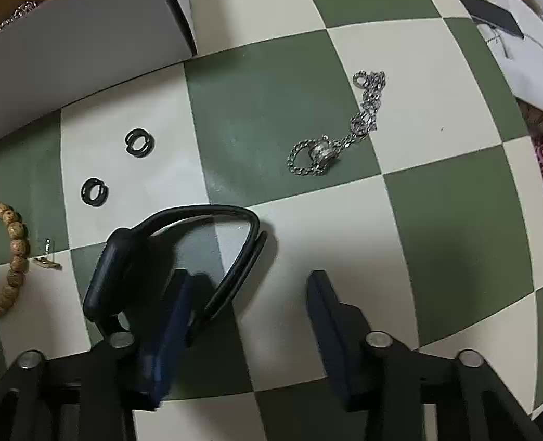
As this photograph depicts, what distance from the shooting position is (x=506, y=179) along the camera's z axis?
0.13 meters

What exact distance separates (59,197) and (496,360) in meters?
0.24

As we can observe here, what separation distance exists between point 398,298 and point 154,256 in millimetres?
105

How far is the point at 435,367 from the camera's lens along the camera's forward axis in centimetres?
7.0

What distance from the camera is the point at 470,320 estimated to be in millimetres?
124

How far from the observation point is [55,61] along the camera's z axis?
0.338 ft

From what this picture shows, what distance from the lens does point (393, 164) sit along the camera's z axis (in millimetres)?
131

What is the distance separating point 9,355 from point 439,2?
0.33m

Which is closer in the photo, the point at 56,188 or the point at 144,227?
the point at 144,227

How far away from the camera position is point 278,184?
13.2cm

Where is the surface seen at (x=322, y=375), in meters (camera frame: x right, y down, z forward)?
(0.022, 0.066, 0.125)

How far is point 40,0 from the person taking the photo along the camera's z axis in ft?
0.49

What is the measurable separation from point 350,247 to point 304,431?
0.282ft

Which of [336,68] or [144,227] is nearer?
[144,227]

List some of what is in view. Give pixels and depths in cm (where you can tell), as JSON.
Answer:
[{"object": "small pin", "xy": [46, 261], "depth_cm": 13.3}, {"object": "black watch", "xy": [172, 254], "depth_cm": 13.1}, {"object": "silver chain", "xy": [348, 132]}]

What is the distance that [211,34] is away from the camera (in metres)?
0.14

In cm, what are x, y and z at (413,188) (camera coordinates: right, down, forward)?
(6.2, -1.3, 13.0)
